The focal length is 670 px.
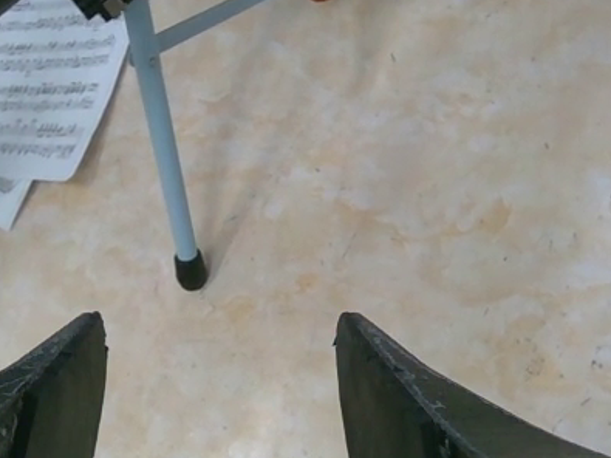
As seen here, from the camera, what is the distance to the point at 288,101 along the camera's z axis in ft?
1.485

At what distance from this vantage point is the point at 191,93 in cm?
49.3

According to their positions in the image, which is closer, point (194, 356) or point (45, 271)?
point (194, 356)

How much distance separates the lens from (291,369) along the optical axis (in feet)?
1.281

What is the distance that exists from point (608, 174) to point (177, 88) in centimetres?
30.0

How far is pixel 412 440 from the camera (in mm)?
91

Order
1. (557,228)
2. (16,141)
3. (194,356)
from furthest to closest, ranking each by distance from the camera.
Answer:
(16,141), (194,356), (557,228)

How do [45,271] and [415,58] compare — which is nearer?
[415,58]

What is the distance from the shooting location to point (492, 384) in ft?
1.127

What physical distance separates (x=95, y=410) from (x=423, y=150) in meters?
0.301

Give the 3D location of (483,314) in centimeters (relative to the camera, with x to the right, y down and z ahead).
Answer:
(9.1, 4.4, 35.6)

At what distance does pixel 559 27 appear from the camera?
1.276 ft

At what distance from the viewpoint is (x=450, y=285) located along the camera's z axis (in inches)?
14.49

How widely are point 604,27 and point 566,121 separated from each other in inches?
2.27

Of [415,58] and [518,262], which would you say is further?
[415,58]

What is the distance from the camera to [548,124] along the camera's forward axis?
37.4 cm

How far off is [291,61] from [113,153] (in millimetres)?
157

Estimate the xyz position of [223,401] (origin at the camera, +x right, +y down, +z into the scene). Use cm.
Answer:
(-5.0, 10.4, 40.2)

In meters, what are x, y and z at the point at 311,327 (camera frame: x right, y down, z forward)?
(0.003, 0.057, 0.394)

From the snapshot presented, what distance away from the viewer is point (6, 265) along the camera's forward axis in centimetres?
52.0

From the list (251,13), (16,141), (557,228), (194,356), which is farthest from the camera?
(16,141)

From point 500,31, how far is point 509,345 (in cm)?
18.3

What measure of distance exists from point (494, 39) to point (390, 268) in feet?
0.485
